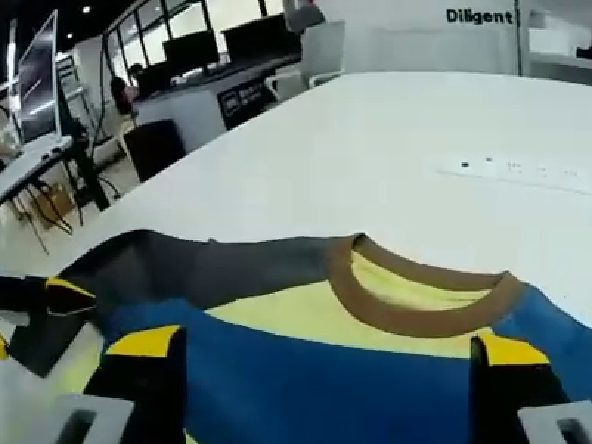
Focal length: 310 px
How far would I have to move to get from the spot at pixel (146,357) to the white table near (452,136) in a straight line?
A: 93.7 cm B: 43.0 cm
B
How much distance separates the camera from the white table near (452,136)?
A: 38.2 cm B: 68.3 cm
A
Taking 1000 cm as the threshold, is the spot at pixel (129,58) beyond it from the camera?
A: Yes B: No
B
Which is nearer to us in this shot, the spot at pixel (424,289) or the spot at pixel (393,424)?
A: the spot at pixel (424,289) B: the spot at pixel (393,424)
B
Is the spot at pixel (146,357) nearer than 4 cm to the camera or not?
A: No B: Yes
A
